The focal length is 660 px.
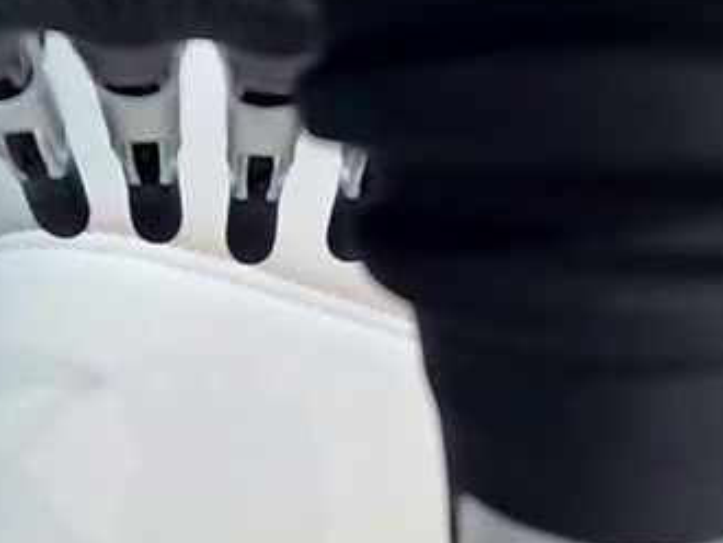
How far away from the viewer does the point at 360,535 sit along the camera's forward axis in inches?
9.90

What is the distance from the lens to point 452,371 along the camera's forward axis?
0.06 metres

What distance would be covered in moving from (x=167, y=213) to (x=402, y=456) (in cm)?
15.1

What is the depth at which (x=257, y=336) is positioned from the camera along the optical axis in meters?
0.25

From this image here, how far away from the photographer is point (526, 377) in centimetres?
6.0

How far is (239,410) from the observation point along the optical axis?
0.24 metres

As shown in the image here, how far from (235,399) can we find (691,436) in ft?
0.63

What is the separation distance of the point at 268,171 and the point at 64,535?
14.3 cm

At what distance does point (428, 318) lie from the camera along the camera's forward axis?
0.205ft

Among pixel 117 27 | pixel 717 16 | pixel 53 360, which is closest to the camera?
pixel 717 16

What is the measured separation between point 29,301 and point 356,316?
12.9 cm

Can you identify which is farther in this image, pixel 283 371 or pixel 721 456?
pixel 283 371

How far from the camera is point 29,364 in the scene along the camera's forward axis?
22.2 cm

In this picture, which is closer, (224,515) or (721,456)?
(721,456)

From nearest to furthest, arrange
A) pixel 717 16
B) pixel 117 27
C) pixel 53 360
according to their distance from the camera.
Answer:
1. pixel 717 16
2. pixel 117 27
3. pixel 53 360

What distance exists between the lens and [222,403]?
0.23 m

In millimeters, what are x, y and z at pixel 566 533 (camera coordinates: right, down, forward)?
(19, 24, 62)

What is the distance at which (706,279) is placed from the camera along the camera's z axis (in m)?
0.06

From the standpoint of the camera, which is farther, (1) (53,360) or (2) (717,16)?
(1) (53,360)

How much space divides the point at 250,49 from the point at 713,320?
2.08 inches

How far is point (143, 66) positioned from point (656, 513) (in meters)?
0.10

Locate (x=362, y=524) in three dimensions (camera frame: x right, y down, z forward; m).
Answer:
(0.001, 0.100, 0.253)

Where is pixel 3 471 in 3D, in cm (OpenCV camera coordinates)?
(-12.6, 7.0, 21.0)
